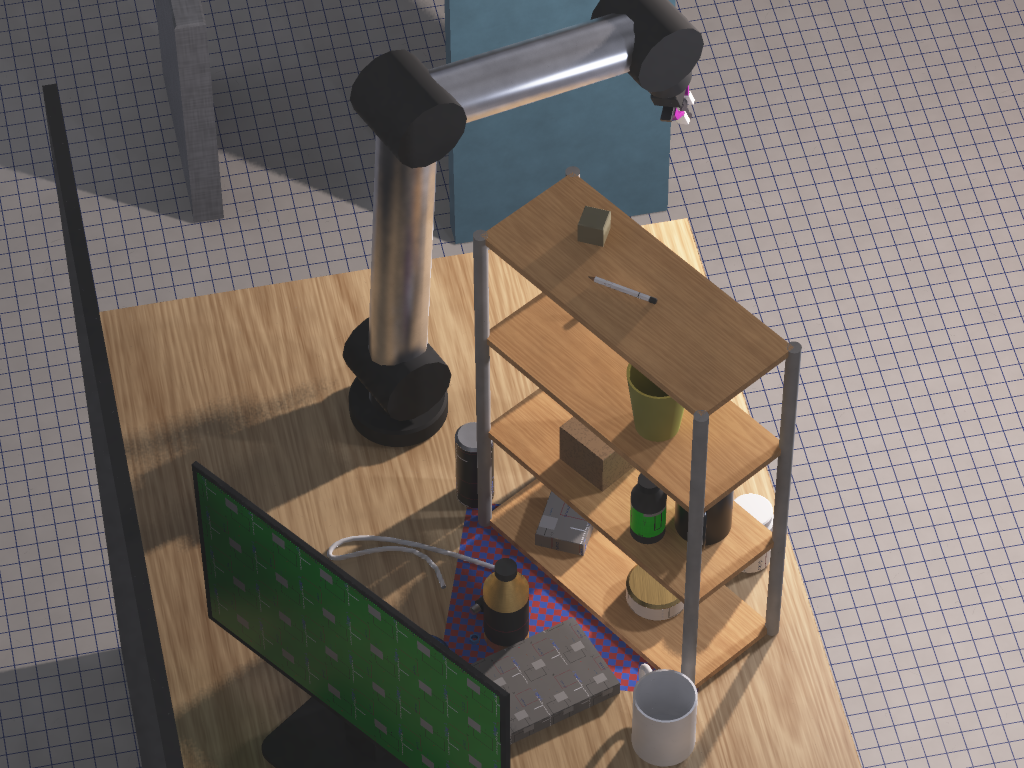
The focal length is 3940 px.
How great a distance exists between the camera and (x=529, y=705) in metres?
5.223

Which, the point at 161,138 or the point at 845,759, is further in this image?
the point at 161,138

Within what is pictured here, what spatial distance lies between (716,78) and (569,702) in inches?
85.39

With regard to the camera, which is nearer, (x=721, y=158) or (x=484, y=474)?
(x=484, y=474)

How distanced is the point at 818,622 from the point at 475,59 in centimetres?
156.4

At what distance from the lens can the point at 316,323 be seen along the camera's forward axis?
5676mm

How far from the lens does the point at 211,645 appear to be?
17.441 ft

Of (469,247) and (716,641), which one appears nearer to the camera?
(716,641)

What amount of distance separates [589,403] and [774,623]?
457 millimetres

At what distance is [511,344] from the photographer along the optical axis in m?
5.125

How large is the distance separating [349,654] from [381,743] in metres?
0.160

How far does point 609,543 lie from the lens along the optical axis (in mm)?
5407

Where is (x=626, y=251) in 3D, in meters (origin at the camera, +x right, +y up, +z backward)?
(0.144, 0.167, -4.967)

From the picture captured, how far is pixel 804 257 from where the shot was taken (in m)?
6.866

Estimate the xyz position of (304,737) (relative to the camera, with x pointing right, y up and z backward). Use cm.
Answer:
(-27.4, -46.8, -520.8)

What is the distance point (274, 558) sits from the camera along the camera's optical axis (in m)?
4.995

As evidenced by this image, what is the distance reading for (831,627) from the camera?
6.363 metres

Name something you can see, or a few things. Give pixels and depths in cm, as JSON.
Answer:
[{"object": "block", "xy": [594, 226], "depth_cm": 494.8}, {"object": "mug", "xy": [663, 716], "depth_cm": 523.4}]
